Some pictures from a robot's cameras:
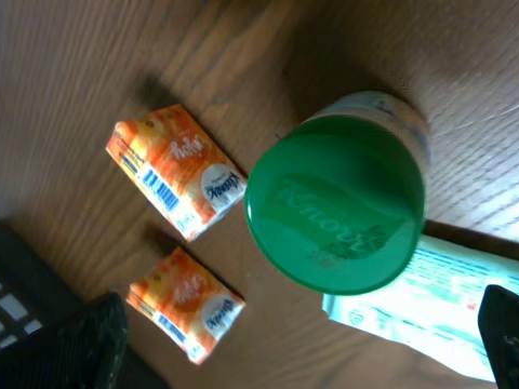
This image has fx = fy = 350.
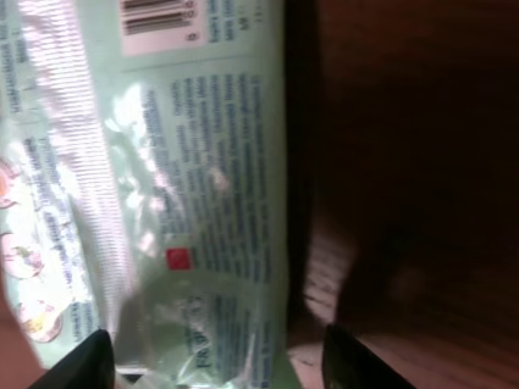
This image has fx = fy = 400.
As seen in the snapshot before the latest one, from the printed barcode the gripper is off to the right.
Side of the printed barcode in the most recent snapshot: left.
